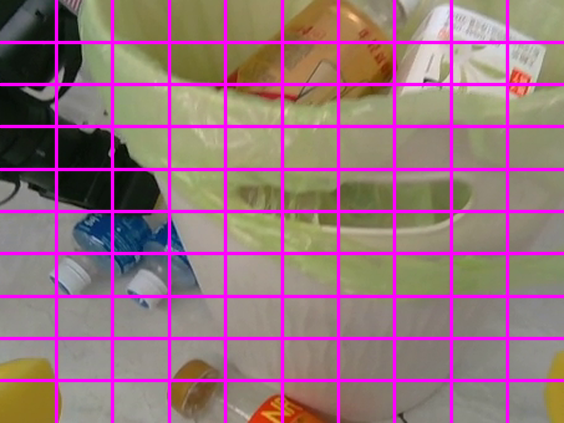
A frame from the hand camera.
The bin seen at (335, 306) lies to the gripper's right.
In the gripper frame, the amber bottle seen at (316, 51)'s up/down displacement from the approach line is 0.027 metres up.
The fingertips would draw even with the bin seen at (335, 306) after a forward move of 0.114 metres.
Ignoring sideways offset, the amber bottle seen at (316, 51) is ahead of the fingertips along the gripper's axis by 0.194 metres.
